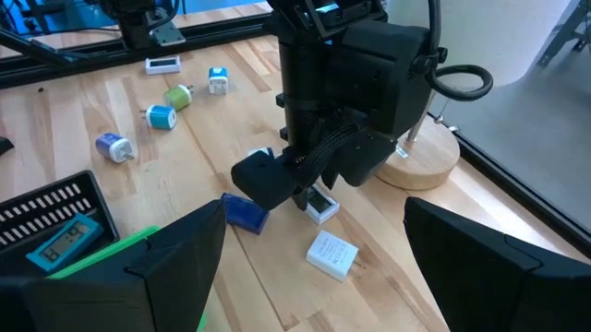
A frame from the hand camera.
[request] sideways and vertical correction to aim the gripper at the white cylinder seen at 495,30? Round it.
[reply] Right: 6 inches / up: 3 inches.
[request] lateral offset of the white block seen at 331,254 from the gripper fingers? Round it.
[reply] Right: 1 inch.
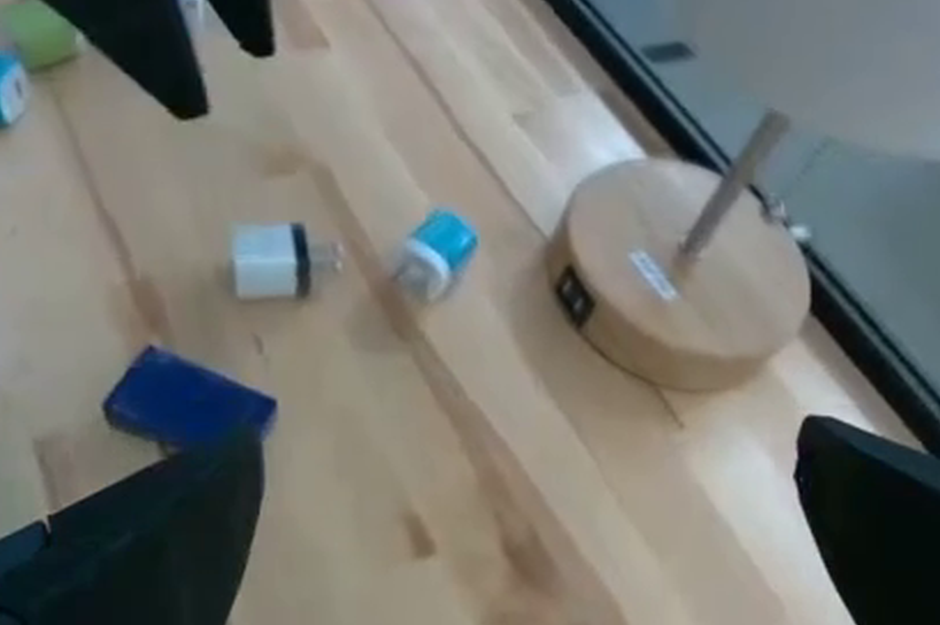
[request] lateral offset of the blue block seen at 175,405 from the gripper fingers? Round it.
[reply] Left: 5 inches.
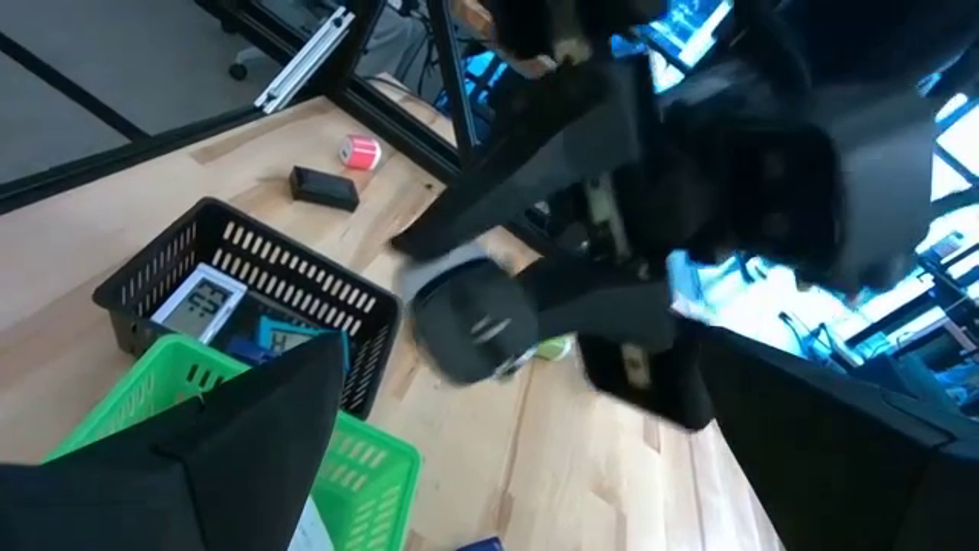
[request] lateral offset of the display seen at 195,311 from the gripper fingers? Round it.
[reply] Left: 8 inches.
